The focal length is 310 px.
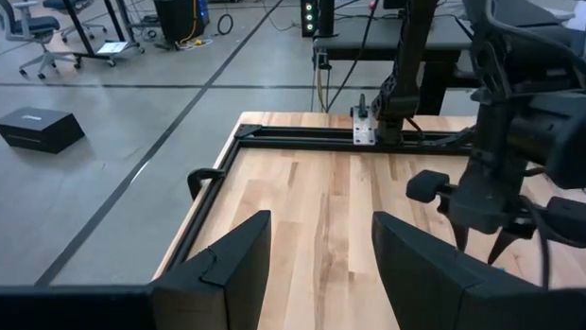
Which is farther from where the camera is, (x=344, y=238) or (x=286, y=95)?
(x=286, y=95)

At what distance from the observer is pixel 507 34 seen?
293 millimetres

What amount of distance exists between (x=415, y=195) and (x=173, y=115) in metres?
2.596

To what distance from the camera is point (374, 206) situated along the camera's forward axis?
1.928 ft

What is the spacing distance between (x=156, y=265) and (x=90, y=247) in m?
0.426

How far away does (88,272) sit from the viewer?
1479mm

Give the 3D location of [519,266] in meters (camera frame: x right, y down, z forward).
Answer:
(0.354, 0.158, 0.471)

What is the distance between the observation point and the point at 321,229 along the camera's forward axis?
0.553m

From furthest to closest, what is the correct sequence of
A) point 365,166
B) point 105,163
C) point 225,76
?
point 225,76
point 105,163
point 365,166

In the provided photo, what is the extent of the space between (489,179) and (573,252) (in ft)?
1.000

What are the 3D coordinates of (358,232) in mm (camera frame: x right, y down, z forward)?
(117, 120, 543)

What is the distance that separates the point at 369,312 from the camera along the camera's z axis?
16.94 inches

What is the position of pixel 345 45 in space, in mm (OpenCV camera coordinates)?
(158, -358, 922)

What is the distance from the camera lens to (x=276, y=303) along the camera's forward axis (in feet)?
1.469

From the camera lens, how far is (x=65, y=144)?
236.4 cm

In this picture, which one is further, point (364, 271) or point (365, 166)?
point (365, 166)

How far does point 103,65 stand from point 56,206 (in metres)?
2.503

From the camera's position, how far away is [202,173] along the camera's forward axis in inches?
25.31

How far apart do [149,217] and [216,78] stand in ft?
6.252

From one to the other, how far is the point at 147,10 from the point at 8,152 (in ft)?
10.026

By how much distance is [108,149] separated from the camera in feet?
7.586

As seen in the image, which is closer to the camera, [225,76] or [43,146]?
[43,146]

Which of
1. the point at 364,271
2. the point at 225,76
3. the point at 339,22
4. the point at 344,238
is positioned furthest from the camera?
the point at 225,76
